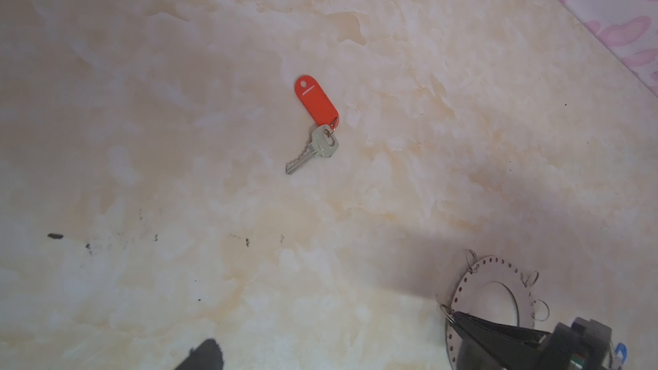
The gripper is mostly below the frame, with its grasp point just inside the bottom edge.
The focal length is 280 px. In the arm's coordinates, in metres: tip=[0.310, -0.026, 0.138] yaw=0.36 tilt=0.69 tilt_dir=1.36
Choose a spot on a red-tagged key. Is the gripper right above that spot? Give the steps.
Red-tagged key: pixel (309, 90)
Spot straight below the gripper: (261, 285)
Error right in the picture ≈ 0.034 m
Error up in the picture ≈ 0.149 m
Picture right, in the arm's axes = (cos(yaw), sin(yaw)) = (cos(0.36), sin(0.36)) = (0.936, 0.352)
Picture up, in the arm's axes = (-sin(yaw), cos(yaw)) = (-0.352, 0.936)
Move = error right · picture right + error up · picture up = 0.034 · (0.936, 0.352) + 0.149 · (-0.352, 0.936) = (-0.021, 0.151) m
New position = tip + move = (0.310, -0.026) + (-0.021, 0.151) = (0.289, 0.125) m
Distance to move = √((-0.021)² + 0.151²) = 0.152 m
Lined up (within 0.02 m)? 0.152 ≥ 0.02, so no
